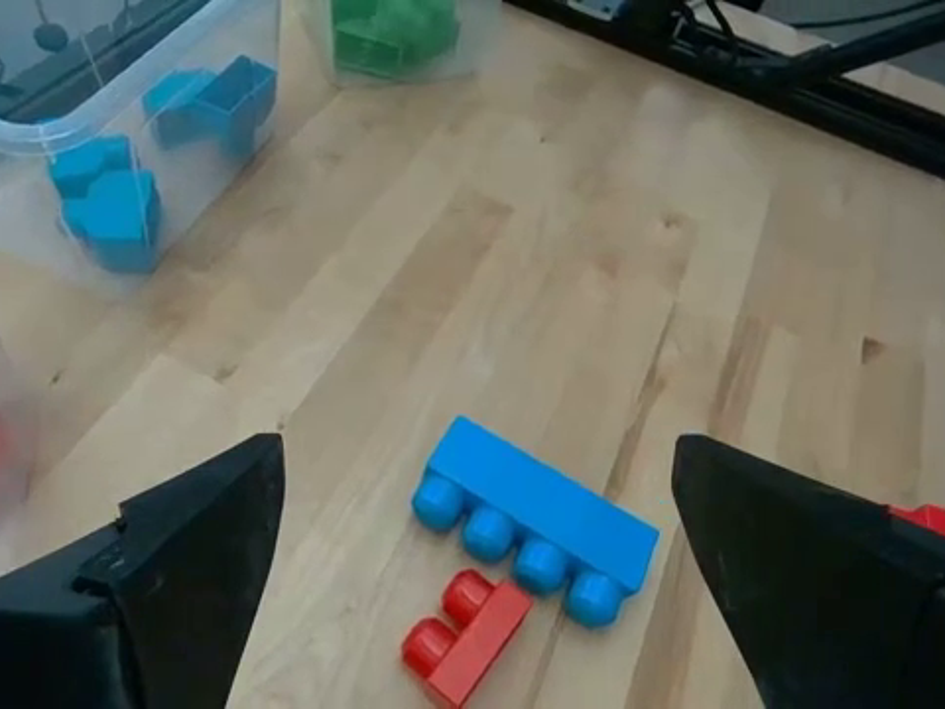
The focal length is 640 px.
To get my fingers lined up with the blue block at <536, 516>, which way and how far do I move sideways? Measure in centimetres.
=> 5.6 cm right to line up with the blue block at <536, 516>.
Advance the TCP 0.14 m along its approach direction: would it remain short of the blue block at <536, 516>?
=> Yes.
